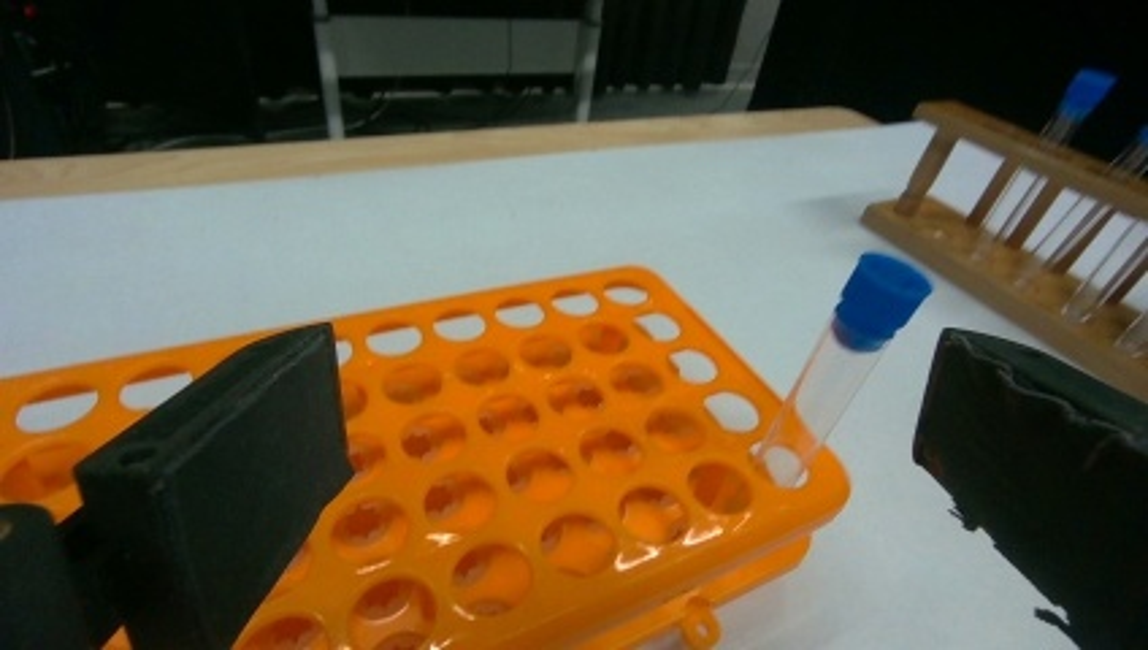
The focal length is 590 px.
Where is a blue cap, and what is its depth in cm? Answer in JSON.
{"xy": [886, 291], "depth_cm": 12.8}
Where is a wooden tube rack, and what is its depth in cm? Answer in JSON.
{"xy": [938, 234], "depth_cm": 38.6}
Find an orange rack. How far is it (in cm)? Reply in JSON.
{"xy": [559, 510], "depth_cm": 15.2}
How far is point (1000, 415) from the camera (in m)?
0.072
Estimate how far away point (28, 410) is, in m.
0.162
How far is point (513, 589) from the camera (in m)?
0.136
